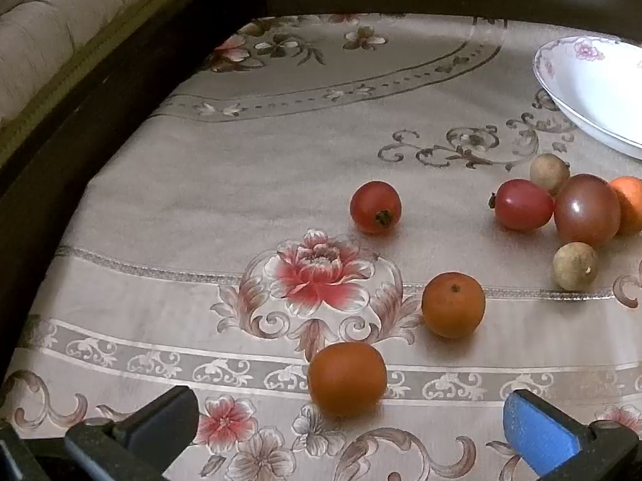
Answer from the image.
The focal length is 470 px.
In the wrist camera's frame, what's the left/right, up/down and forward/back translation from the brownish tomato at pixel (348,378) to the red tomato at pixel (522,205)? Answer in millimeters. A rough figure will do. right 98 millimeters, up 82 millimeters, forward 63 millimeters
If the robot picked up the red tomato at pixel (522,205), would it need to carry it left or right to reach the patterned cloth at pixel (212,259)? left
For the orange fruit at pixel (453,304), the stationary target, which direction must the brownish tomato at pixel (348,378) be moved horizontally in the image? right
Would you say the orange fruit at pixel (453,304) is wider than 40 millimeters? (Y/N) N
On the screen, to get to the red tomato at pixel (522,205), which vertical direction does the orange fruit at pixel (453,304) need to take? up
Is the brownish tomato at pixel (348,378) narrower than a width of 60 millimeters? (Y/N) Y
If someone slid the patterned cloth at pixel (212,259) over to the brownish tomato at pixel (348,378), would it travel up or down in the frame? down
